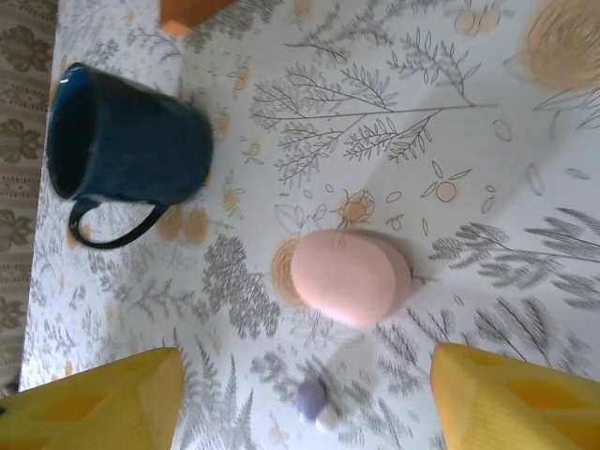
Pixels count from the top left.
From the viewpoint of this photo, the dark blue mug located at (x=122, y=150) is 22.0cm away.
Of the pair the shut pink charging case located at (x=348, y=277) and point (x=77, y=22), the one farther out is point (x=77, y=22).
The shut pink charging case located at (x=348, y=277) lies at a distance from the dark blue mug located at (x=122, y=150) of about 15.6cm.
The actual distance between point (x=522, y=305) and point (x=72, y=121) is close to 30.5cm.
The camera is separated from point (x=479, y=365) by 7.8cm.
